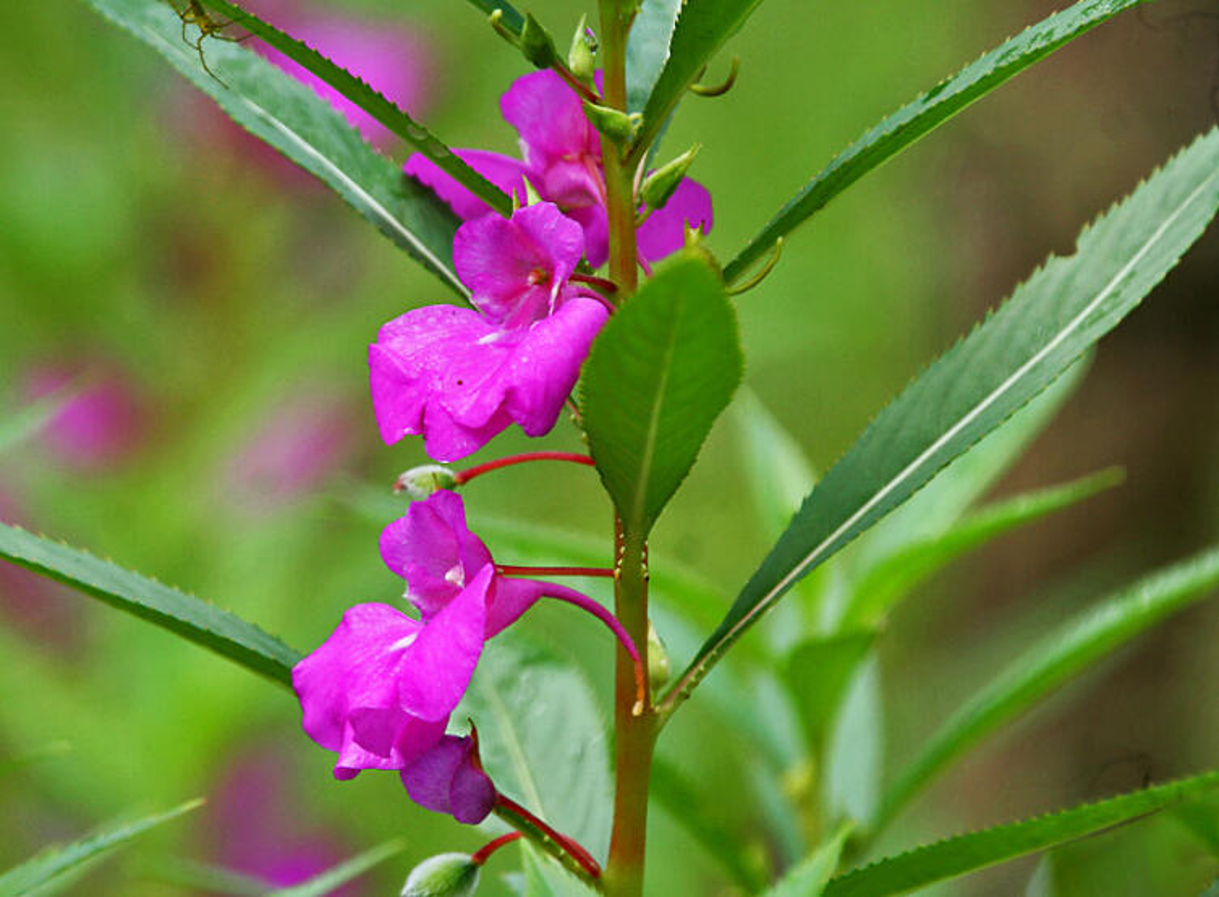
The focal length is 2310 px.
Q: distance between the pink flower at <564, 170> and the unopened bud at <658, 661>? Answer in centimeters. 6.0 cm
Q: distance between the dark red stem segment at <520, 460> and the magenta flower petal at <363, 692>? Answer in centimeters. 3.2 cm
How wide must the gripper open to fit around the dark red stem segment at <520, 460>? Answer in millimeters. 1 mm
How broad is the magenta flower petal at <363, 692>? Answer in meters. 0.018 m
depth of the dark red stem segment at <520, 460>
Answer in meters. 0.261 m
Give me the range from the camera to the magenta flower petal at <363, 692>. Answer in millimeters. 252 mm
